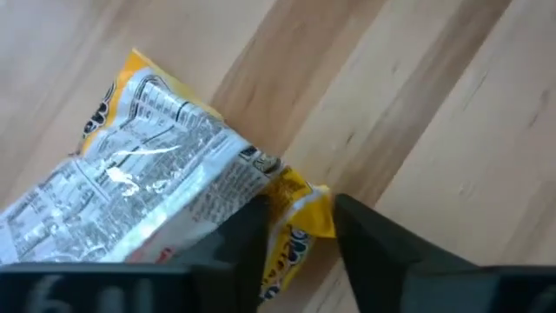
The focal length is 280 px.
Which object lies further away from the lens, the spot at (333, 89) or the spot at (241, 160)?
spot at (333, 89)

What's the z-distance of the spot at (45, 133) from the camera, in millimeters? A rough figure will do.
140

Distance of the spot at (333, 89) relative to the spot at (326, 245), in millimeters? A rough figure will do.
67

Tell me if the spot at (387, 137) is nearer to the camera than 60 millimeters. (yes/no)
No

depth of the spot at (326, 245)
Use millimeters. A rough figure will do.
118

